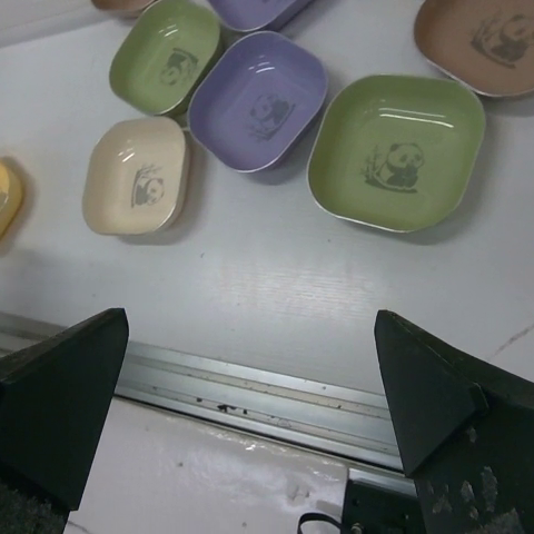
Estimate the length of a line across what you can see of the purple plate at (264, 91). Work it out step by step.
True span: about 14.3 cm
Edges: (216, 155), (300, 47)
Span in the image = sqrt((300 - 216)^2 + (155 - 47)^2) = 137 px
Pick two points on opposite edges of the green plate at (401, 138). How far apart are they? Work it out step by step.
True span: about 14.1 cm
Edges: (376, 226), (415, 77)
Span in the image = sqrt((415 - 376)^2 + (226 - 77)^2) = 154 px
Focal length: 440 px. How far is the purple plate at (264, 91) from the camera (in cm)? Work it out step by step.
Depth = focal length * true span / span in the image = 440 * 14.3 / 137 = 45.9 cm
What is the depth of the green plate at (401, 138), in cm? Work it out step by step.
Depth = focal length * true span / span in the image = 440 * 14.1 / 154 = 40.3 cm
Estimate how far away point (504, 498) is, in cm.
6.9
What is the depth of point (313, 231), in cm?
43.9
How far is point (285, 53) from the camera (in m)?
0.47
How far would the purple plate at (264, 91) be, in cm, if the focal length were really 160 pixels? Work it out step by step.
Depth = focal length * true span / span in the image = 160 * 14.3 / 137 = 16.7 cm
